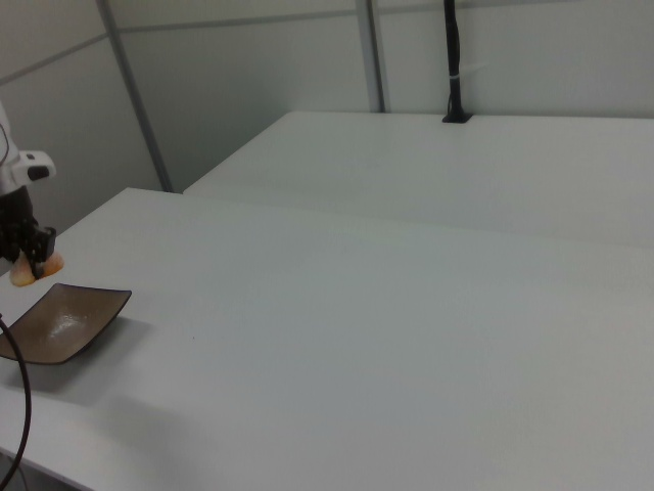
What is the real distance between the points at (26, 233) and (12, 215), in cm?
4.7
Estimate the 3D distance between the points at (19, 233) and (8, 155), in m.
0.141
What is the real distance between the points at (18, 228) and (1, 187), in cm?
9.2
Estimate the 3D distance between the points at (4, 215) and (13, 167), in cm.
8.3
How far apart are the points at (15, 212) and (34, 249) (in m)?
0.098
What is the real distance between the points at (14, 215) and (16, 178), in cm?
6.5
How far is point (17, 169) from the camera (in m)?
0.974
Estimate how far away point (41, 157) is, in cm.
102.2
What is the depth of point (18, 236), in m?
1.033
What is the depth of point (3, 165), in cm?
95.5
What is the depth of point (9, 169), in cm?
96.6
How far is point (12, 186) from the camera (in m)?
0.978
